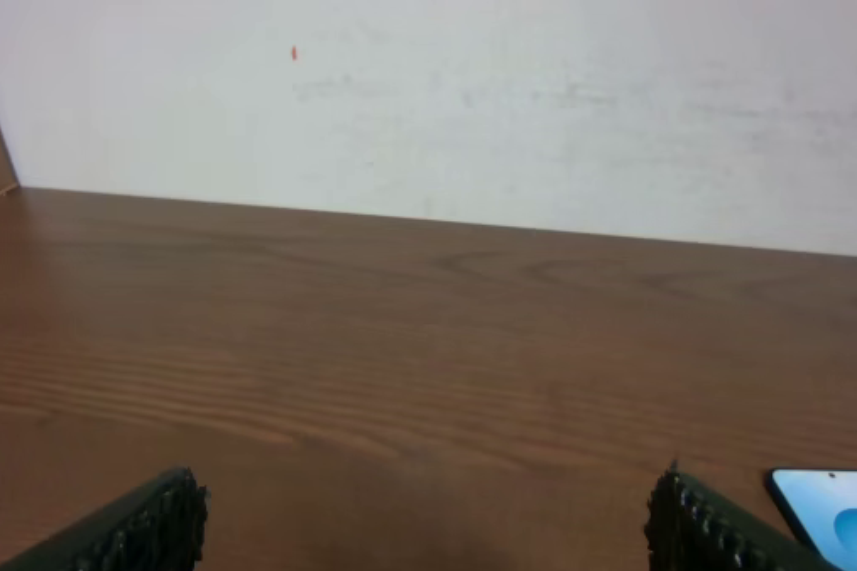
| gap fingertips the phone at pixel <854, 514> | 12 inches |
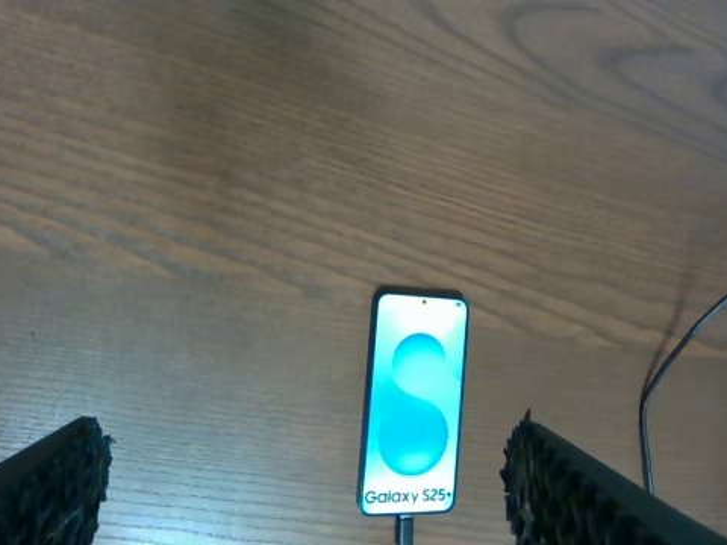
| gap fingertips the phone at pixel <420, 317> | 11 inches |
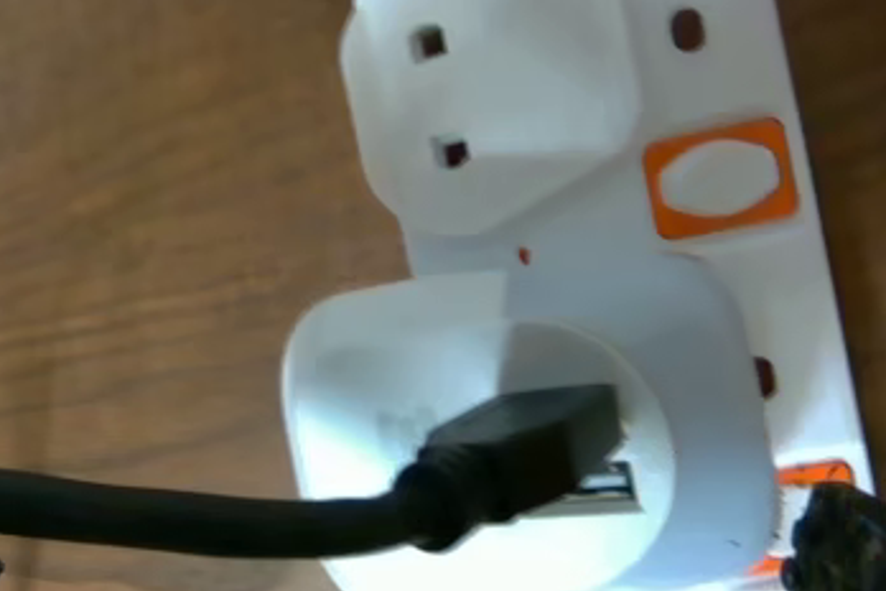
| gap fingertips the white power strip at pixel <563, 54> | 3 inches |
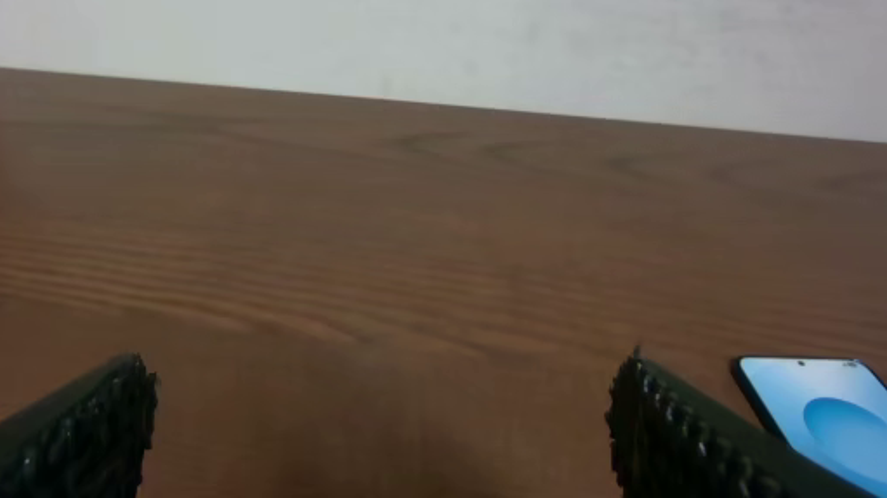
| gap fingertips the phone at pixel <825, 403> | 12 inches |
